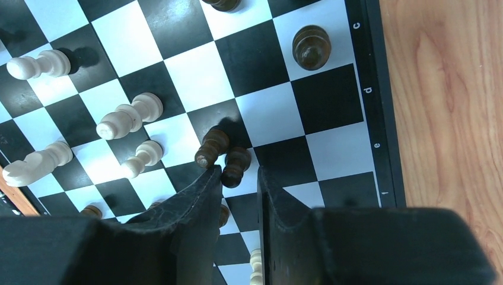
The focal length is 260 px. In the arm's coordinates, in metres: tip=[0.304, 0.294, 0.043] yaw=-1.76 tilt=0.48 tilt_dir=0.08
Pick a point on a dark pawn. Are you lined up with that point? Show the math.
Dark pawn: at (238, 158)
Spot straight below the gripper: (238, 171)
Gap right in the image: about -0.001 m
Gap up in the image: about 0.008 m
Image right, in the arm's axes = (cos(yaw), sin(yaw)) = (cos(-1.76), sin(-1.76)) = (-0.188, -0.982)
Image up, in the arm's axes = (-sin(yaw), cos(yaw)) = (0.982, -0.188)
Move = gap right * image right + gap up * image up = -0.001 * (-0.188, -0.982) + 0.008 * (0.982, -0.188) = (0.008, -0.001) m
New position = tip + move = (0.304, 0.294) + (0.008, -0.001) = (0.312, 0.293) m
Distance to move = sqrt(0.008^2 + (-0.001)^2) = 0.008 m
Lined up (within 0.02 m)? 0.008 < 0.02, so yes
